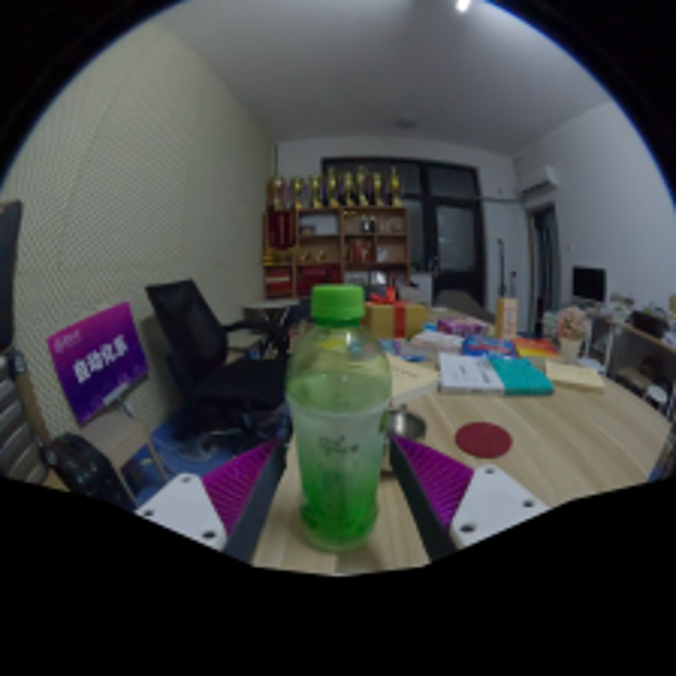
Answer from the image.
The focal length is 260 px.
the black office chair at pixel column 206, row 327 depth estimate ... 1.36 meters
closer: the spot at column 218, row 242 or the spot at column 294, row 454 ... The spot at column 294, row 454
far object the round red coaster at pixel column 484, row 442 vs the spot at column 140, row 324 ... The spot at column 140, row 324
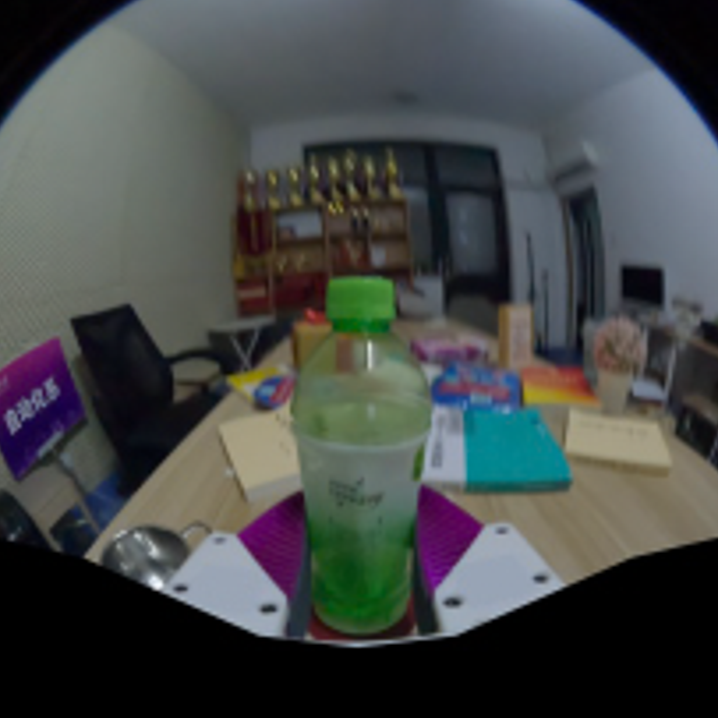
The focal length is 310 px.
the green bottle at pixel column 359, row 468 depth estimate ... 0.09 meters
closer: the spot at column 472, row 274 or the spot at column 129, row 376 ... The spot at column 129, row 376
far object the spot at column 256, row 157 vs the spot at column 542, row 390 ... The spot at column 256, row 157
